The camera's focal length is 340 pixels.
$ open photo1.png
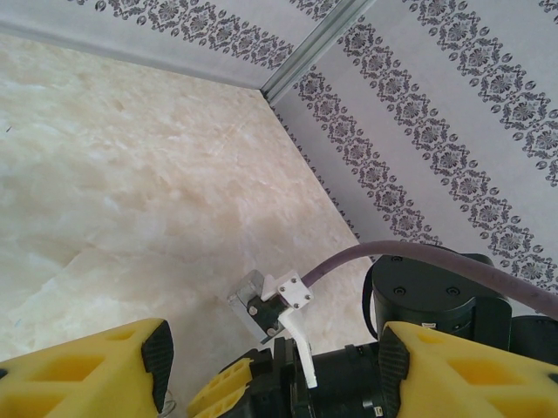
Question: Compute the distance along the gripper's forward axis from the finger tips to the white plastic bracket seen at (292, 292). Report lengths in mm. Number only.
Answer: 101

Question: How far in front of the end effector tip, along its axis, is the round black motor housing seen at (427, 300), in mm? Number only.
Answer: 75

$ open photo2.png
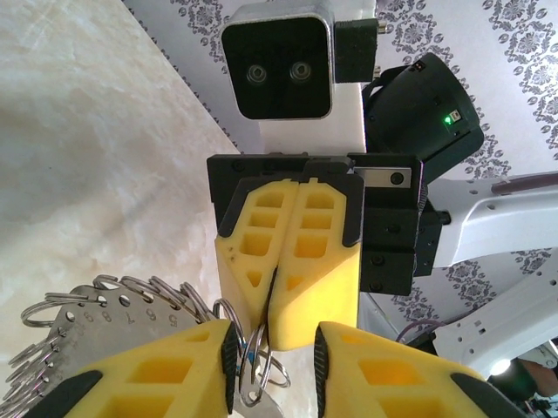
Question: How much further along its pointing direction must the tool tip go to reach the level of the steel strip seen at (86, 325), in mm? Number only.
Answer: 21

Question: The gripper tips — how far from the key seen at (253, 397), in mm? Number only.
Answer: 24

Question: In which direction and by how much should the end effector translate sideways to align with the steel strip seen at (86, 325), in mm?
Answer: left by 67

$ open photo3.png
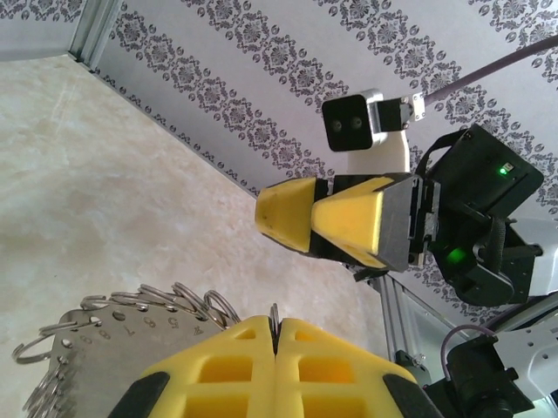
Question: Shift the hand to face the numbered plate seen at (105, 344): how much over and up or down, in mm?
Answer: left by 55 and down by 14

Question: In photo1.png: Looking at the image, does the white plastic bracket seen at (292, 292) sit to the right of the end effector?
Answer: Yes.

